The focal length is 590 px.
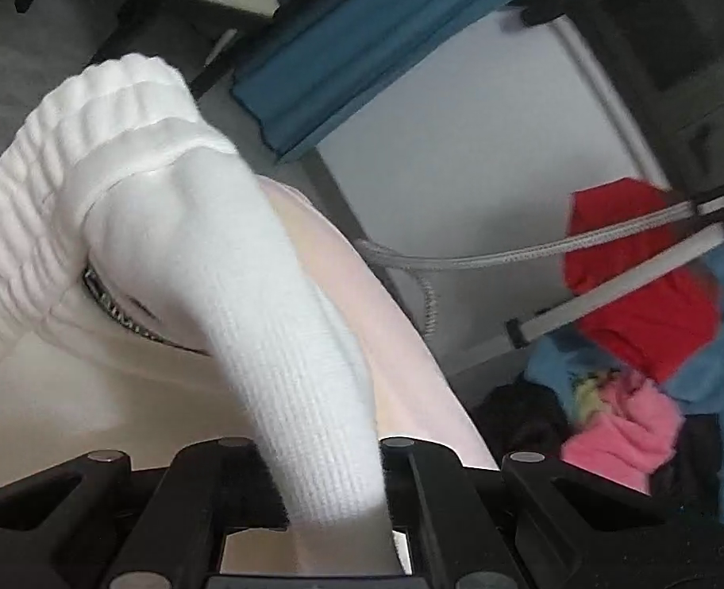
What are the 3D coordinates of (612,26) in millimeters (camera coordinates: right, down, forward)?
(692, -710, 1388)

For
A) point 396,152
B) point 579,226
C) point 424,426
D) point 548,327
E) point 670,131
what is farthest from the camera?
point 396,152

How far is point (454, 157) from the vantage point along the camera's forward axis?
1573mm

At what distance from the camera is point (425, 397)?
1.526 ft

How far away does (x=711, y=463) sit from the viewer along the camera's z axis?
4.245ft

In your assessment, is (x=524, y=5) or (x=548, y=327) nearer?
(x=548, y=327)

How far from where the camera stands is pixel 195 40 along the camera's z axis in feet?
5.260

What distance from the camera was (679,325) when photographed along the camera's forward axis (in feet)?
3.541

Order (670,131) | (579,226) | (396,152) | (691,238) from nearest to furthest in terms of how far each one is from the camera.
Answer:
(691,238) < (579,226) < (670,131) < (396,152)

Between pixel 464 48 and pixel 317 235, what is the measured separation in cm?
121.6

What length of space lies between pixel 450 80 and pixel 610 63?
0.441 metres

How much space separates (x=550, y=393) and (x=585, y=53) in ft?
2.770

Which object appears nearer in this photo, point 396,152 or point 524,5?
point 524,5

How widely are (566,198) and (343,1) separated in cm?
77.5

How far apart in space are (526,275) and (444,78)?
569 millimetres

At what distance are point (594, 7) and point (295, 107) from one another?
0.897 metres

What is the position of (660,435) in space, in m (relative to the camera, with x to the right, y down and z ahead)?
(0.706, 0.335, 1.248)

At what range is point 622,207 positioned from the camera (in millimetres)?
1124

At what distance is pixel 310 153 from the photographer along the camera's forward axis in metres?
1.763

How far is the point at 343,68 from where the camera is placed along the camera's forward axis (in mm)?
1539

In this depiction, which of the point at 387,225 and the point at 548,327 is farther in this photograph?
the point at 387,225

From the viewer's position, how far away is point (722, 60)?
127.9 centimetres

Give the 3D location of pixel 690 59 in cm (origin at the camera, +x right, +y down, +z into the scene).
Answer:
(89.1, -61.1, 132.3)
